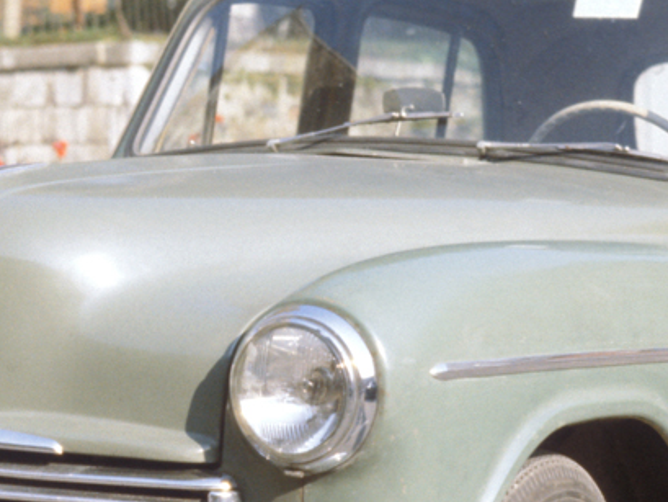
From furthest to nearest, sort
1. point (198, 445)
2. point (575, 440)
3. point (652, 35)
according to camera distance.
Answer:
point (652, 35) → point (575, 440) → point (198, 445)

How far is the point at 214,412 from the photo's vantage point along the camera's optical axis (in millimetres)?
3102

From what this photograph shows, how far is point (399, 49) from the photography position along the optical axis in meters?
4.65

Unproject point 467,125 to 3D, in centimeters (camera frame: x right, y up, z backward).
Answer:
(30, 28, -434)

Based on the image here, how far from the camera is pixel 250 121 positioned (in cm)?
481

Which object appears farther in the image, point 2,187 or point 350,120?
point 350,120

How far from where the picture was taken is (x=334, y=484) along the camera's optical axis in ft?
9.84

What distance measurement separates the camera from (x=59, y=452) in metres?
3.13

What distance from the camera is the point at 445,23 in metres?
4.53

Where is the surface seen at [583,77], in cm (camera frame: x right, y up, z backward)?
(56, 39, -431)

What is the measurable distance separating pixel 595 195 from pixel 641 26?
21.7 inches

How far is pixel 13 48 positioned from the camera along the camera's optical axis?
19.5 metres

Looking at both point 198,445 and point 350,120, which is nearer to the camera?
point 198,445

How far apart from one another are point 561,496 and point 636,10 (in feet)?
4.80

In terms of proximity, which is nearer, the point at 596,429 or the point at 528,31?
the point at 596,429

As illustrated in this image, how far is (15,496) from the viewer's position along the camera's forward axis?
314cm

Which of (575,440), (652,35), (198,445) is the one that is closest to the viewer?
(198,445)

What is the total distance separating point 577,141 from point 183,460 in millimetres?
1510

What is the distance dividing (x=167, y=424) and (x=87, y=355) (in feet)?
0.67

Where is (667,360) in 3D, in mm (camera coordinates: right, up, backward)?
(622, -204, -3575)

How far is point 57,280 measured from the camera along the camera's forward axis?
10.8 ft

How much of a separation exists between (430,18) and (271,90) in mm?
507

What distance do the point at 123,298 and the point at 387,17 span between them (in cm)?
160
